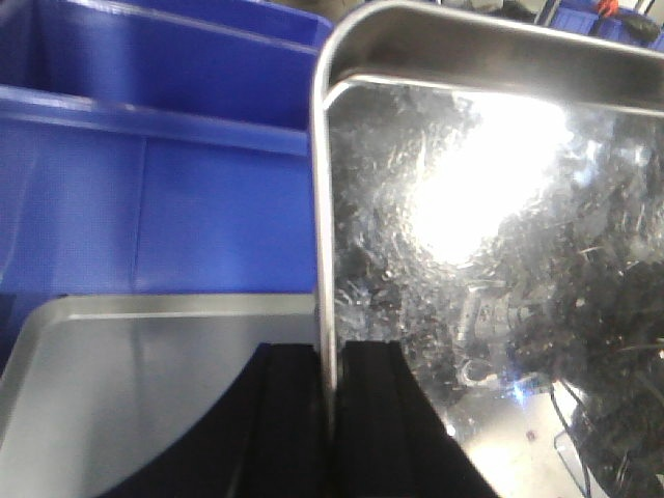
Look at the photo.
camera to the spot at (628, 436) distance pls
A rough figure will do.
I'd estimate 21 centimeters.
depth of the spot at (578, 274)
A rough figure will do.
It's roughly 19 centimeters from the lens.
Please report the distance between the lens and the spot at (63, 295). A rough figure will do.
Its depth is about 40 centimeters.
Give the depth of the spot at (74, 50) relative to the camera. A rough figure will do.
About 59 centimeters.
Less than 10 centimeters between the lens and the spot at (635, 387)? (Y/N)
N.
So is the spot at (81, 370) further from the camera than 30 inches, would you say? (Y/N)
N.
